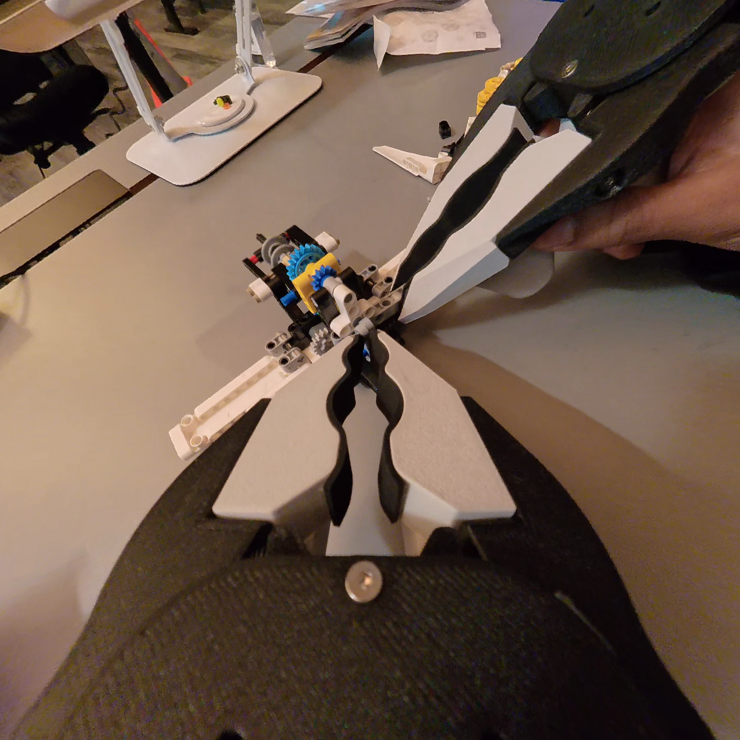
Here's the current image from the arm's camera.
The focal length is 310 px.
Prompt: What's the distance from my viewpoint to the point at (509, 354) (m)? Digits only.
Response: 0.18

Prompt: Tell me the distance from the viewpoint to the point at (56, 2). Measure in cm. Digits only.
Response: 21

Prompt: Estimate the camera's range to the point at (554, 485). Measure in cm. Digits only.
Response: 7

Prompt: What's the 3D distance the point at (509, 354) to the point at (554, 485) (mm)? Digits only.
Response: 120

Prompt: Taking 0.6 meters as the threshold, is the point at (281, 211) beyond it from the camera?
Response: no

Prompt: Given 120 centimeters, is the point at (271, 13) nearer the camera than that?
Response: no

